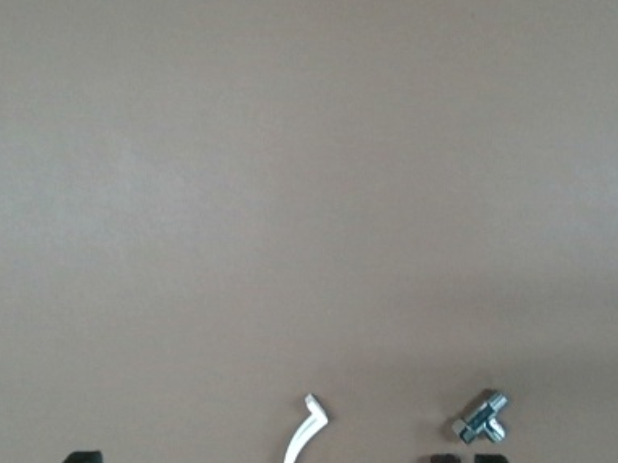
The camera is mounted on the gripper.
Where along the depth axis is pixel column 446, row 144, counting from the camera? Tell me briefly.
It's 611 mm away.
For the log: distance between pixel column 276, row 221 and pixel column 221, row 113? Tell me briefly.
Somewhere around 117 mm.
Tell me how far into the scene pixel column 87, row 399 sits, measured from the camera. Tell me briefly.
It's 611 mm away.
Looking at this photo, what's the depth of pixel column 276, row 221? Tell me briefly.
Around 612 mm.
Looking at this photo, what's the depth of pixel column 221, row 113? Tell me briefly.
Maybe 614 mm.
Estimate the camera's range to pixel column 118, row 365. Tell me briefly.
Somewhere near 612 mm.
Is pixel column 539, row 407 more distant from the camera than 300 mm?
yes
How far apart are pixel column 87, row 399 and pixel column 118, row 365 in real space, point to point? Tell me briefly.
Somewhere around 45 mm.
